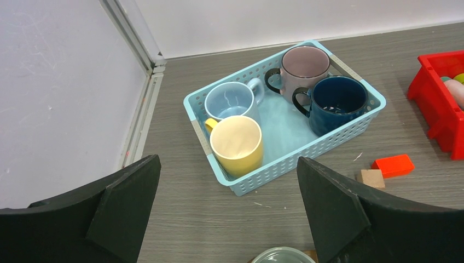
> please estimate depth for the orange block at (395, 166)
a) 0.169m b) 0.371m
b
> Determine the physical width of the orange block at (395, 166).
a) 0.223m b) 0.060m c) 0.115m d) 0.031m
d
> Quick question, how long is the orange block at (395, 166)?
a) 0.014m b) 0.051m c) 0.098m d) 0.026m
b
> From this vantage point, how far off is the light blue basket?
a) 0.101m b) 0.214m c) 0.453m
c
> How much distance lies between the orange block at (395, 166) and the light blue basket at (290, 142), point to point?
a) 0.100m b) 0.293m c) 0.171m
c
